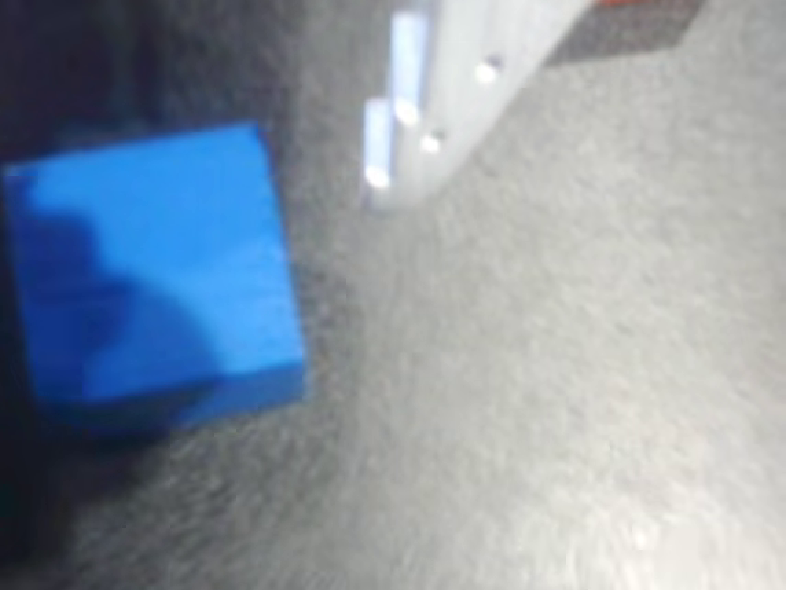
<question>how wide the blue cube is?
Options: 25.1 centimeters | 6.4 centimeters | 12.6 centimeters | 3.2 centimeters</question>
<answer>3.2 centimeters</answer>
